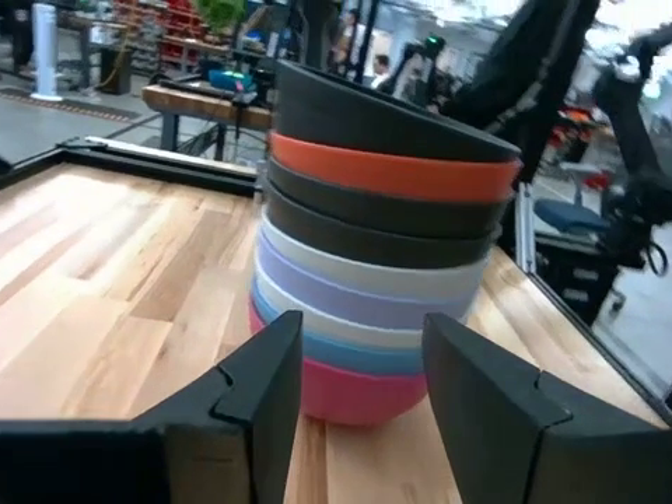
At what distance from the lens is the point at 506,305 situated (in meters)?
0.582

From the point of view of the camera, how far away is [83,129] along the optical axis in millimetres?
4130

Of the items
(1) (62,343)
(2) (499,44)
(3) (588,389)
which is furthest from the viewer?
(2) (499,44)

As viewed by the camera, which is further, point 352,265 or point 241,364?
point 352,265

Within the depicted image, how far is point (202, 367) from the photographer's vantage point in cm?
34.8

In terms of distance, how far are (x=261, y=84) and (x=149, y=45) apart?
12.802ft

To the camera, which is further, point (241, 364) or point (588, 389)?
point (588, 389)

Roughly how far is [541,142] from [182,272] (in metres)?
0.596

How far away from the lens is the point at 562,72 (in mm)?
702

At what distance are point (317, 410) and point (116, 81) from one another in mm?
6084

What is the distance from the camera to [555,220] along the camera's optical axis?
10.328 feet

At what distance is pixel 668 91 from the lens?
15.776 feet

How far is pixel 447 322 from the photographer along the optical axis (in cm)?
9.6

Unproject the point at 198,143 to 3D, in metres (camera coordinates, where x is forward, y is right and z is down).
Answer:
(2.204, -0.674, -0.529)

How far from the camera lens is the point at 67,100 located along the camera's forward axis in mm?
4902

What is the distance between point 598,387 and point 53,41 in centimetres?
583.9

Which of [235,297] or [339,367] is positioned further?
[235,297]

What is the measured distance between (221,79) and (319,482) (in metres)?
2.205

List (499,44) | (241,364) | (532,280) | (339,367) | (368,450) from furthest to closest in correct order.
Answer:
1. (499,44)
2. (532,280)
3. (368,450)
4. (339,367)
5. (241,364)

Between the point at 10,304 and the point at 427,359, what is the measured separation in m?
0.390

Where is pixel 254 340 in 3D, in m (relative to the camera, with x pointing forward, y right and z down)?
(0.088, -0.016, 0.017)

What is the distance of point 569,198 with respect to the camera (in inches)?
151.23

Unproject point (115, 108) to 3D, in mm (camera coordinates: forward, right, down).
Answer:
(5037, -2477, -1610)
